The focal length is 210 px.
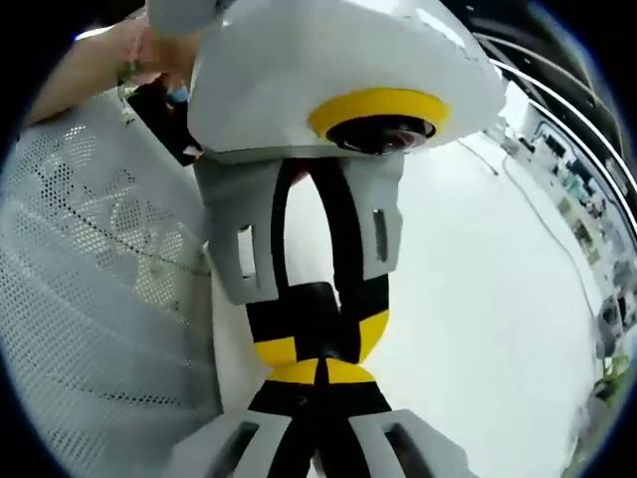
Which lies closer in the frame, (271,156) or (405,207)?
(271,156)

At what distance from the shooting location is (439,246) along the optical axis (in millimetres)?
211

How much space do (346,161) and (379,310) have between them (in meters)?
0.08

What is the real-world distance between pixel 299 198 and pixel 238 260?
0.16 meters

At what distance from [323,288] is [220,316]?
8.6 centimetres

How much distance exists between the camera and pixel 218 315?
0.15 metres

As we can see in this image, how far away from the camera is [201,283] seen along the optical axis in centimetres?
16.1

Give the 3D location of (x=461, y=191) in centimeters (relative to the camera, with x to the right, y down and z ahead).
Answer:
(24.5, -11.0, 28.9)

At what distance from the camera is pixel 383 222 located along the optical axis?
9.6 cm

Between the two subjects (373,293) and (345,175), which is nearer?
(345,175)

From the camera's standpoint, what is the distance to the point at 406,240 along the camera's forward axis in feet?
0.69

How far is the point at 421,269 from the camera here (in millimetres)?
191

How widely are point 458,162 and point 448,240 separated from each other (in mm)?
287

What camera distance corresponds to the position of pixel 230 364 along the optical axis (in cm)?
13.0

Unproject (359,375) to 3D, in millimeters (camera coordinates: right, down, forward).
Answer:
(19, 55, 84)

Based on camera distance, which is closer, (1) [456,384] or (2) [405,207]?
(1) [456,384]

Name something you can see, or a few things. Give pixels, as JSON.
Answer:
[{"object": "bare forearm", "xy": [79, 65]}]

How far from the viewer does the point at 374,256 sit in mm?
100
